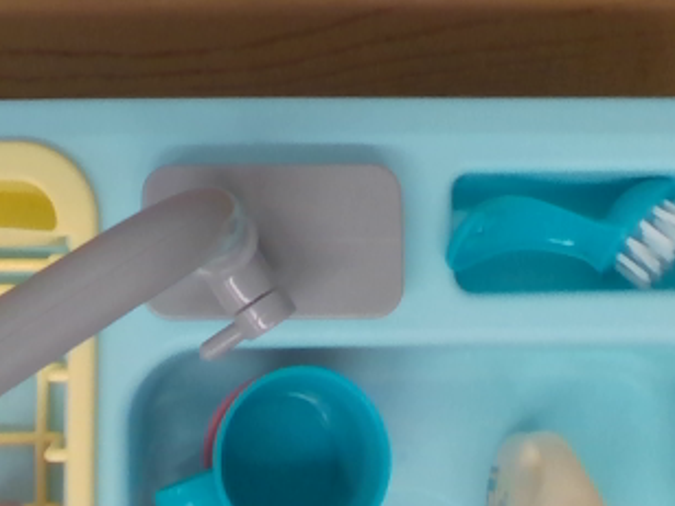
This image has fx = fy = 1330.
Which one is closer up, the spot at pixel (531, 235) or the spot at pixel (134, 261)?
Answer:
the spot at pixel (134, 261)
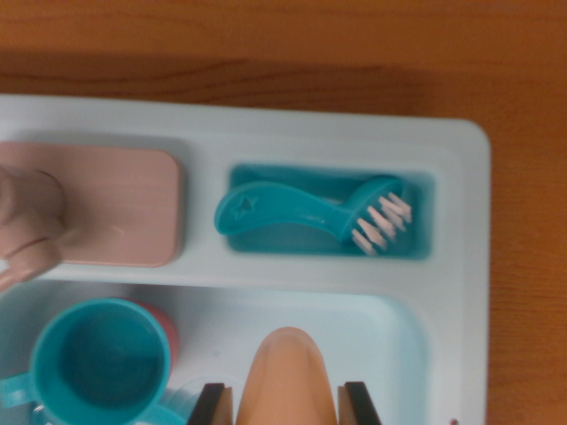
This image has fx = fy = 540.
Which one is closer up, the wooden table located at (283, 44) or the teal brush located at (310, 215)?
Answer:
the teal brush
